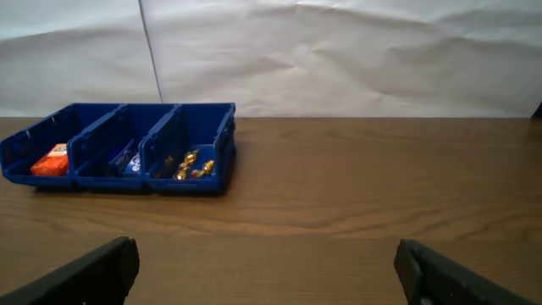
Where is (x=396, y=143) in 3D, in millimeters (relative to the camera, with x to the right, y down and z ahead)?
(228, -21, 496)

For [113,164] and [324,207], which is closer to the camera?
[324,207]

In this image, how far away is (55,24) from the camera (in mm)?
524

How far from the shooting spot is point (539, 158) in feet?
1.471

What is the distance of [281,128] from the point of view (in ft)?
1.848

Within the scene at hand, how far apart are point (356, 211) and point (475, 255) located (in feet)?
0.415

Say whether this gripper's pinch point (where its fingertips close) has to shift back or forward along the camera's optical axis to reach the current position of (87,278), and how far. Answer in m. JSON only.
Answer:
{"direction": "back", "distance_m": 0.029}

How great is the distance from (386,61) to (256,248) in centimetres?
42.2

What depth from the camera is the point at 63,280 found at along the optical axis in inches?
2.61

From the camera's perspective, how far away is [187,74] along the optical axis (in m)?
0.552

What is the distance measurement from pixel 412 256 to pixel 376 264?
217mm

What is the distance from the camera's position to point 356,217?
0.340 metres

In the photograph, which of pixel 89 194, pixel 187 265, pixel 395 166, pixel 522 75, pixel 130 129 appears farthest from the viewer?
pixel 522 75

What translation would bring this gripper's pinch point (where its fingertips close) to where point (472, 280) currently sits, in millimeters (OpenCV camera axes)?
(49, 0, -33)

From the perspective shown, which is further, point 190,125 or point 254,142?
point 254,142

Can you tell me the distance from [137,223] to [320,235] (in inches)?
8.80

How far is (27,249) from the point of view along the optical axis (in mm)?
310

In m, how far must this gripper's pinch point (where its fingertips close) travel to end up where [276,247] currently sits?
0.216

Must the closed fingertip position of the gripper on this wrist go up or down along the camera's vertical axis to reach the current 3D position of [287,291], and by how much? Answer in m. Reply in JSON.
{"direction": "down", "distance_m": 0.097}

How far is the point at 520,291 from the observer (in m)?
0.253

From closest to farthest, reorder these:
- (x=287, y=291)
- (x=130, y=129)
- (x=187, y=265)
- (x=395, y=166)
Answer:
(x=287, y=291), (x=187, y=265), (x=395, y=166), (x=130, y=129)

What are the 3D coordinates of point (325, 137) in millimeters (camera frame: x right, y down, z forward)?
(105, -33, 522)

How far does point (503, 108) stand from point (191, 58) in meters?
0.633

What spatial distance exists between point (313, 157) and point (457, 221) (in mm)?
218

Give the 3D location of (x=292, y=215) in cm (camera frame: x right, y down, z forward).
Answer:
(2.9, 7.5, 34.6)

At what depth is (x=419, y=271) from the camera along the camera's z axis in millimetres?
84
